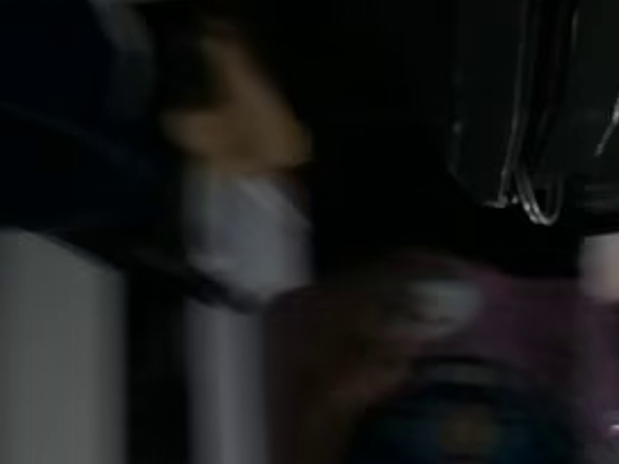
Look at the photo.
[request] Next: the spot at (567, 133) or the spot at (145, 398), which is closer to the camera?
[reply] the spot at (567, 133)
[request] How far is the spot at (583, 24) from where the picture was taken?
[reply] approx. 7.4cm
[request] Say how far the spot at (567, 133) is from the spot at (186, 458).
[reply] approx. 85.7cm
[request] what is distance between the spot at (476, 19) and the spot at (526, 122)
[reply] approx. 1.5cm
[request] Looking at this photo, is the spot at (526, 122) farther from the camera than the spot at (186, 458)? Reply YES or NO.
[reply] NO
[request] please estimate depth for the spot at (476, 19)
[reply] approx. 7.5cm
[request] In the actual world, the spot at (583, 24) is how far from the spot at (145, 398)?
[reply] approx. 85.0cm
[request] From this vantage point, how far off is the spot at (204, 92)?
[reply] approx. 82.7cm
